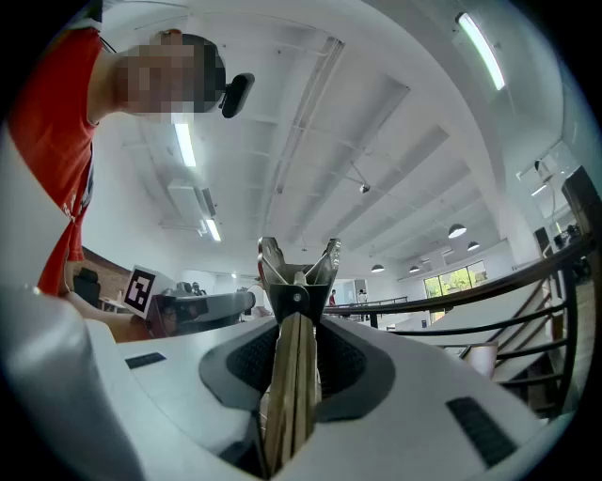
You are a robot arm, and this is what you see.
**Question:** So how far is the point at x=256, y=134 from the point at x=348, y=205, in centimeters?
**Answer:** 304.3

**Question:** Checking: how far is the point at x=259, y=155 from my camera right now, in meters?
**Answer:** 2.343

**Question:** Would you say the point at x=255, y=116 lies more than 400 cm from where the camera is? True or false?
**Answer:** false

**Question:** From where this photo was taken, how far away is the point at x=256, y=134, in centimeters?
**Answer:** 199.6

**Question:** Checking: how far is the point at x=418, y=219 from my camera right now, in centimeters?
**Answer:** 429.2

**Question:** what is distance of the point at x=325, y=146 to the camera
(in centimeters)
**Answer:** 238.9

